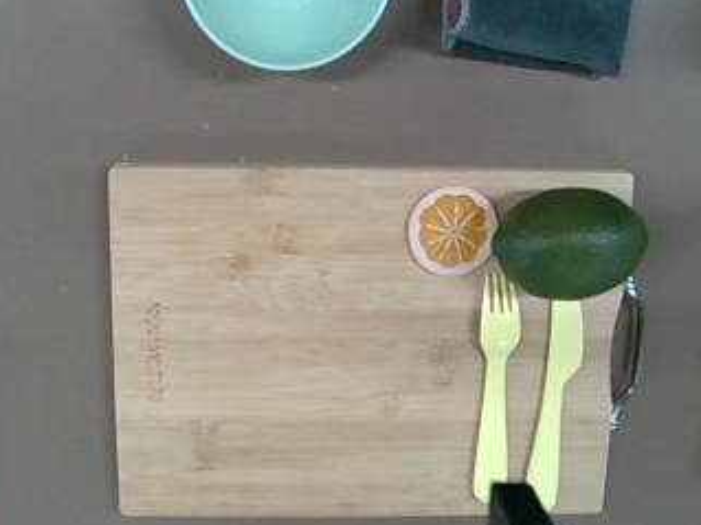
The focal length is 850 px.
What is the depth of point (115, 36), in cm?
52.7
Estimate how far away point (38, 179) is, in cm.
54.2
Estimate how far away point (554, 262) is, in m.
0.488
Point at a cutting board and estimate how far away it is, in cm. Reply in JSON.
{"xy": [299, 370], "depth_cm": 55.6}
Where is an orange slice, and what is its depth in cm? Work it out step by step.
Position in the image: (451, 231)
Endpoints: (451, 187), (451, 273)
Apparent size = 273 - 187 = 86 px
Real size ≈ 5.5 cm
Depth = focal length · real size / apparent size = 850 · 5.5 / 86 = 54.4 cm
